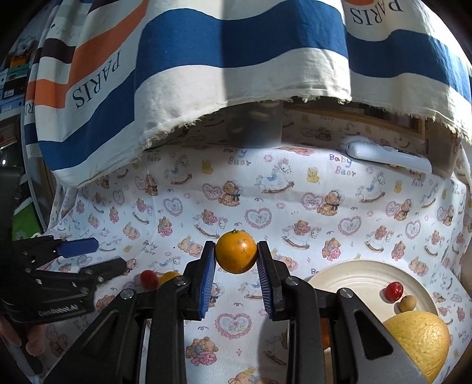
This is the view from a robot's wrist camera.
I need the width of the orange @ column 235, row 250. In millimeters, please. I'd say 27 mm.
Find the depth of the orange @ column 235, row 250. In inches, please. Roughly 4.2 in.
